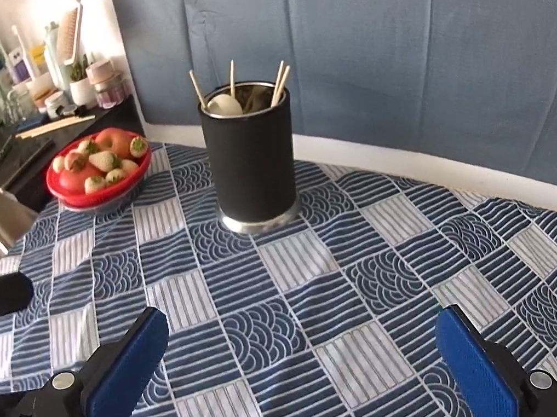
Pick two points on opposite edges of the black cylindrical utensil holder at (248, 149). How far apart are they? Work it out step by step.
Real size: about 10.0 cm
Opposite edges: (210, 171), (293, 157)
Size in the image = sqrt((293 - 210)^2 + (171 - 157)^2) = 84 px
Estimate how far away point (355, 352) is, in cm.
30.5
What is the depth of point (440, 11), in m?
0.36
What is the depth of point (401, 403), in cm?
26.4
